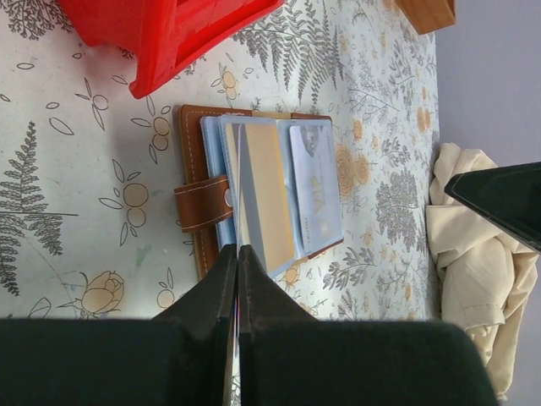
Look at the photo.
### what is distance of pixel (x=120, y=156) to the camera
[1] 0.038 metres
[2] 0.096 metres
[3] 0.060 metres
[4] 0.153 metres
4

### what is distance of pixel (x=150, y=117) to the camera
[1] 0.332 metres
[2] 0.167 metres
2

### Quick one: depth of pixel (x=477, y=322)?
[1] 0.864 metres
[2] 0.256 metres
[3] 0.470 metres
3

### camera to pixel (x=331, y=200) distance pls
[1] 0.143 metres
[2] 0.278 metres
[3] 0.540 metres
2

